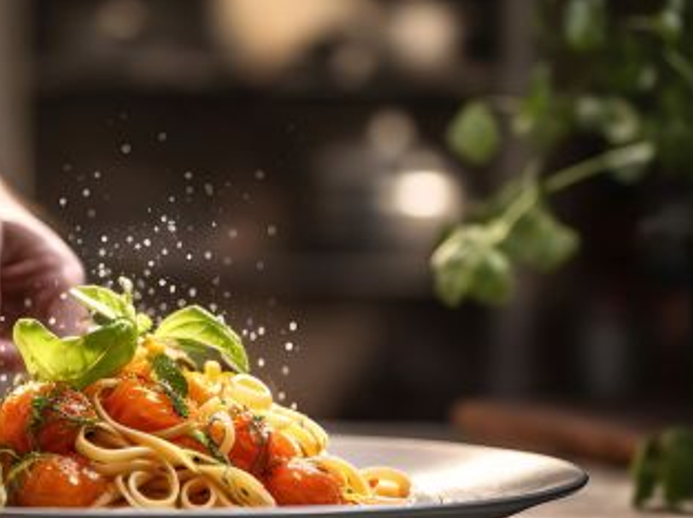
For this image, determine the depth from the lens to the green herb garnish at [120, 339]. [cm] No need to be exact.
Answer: The depth of the green herb garnish at [120, 339] is 102 centimeters.
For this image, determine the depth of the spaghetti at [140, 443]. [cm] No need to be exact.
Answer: The depth of the spaghetti at [140, 443] is 107 centimeters.
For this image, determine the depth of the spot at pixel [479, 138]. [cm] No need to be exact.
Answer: The depth of the spot at pixel [479, 138] is 137 centimeters.
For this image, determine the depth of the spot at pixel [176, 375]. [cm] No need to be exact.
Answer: The depth of the spot at pixel [176, 375] is 106 centimeters.
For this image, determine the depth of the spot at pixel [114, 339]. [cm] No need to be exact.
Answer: The depth of the spot at pixel [114, 339] is 102 centimeters.
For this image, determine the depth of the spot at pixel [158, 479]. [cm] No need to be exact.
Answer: The depth of the spot at pixel [158, 479] is 107 centimeters.
